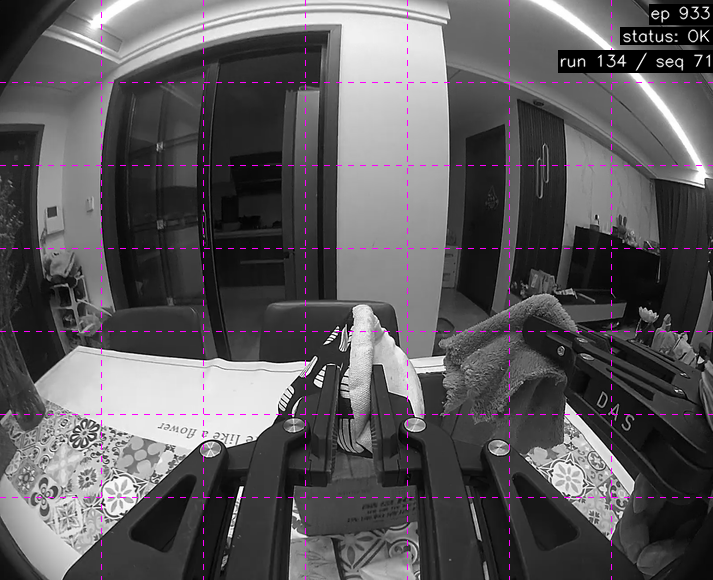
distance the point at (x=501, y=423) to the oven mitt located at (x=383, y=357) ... 0.3 feet.
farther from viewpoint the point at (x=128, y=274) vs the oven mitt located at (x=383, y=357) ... The point at (x=128, y=274).
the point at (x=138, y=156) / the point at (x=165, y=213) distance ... 1.6 feet.
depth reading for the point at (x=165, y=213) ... 4.3 feet.
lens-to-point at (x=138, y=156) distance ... 3.8 feet.
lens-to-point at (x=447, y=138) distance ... 4.0 feet.
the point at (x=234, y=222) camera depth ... 11.2 feet.
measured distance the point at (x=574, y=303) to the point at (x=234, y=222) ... 13.8 feet.
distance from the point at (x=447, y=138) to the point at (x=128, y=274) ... 7.1 feet.
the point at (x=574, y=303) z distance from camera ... 6.8 feet.
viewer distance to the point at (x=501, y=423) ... 0.5 feet.
